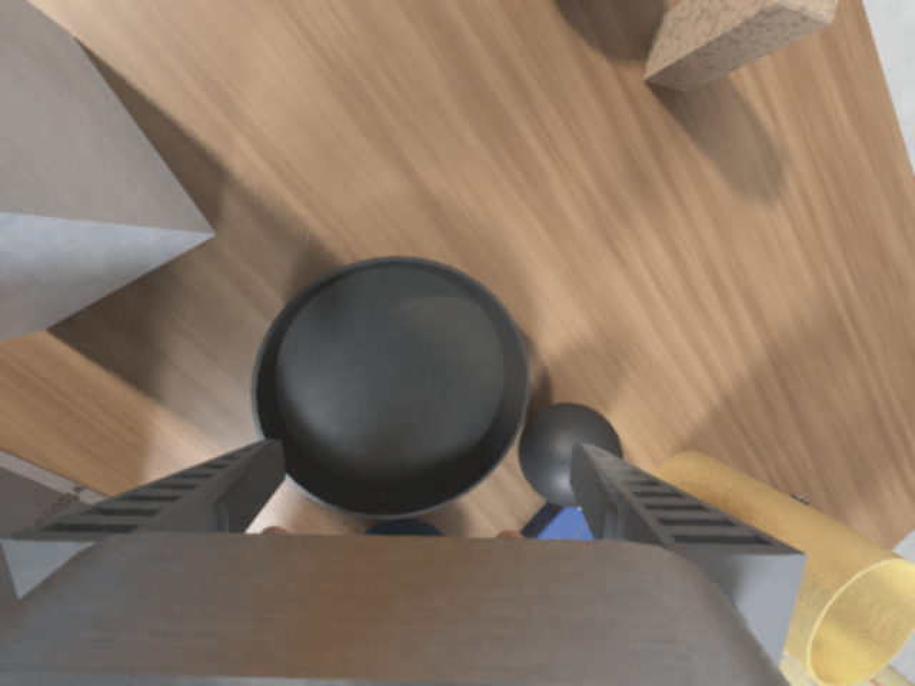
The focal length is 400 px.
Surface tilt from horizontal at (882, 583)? 89°
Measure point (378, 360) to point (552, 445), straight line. 3 in
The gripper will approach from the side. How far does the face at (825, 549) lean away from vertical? 1°
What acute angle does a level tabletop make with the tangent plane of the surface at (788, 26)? 90°
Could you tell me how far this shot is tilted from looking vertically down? 19°
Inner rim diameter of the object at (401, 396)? 4 in
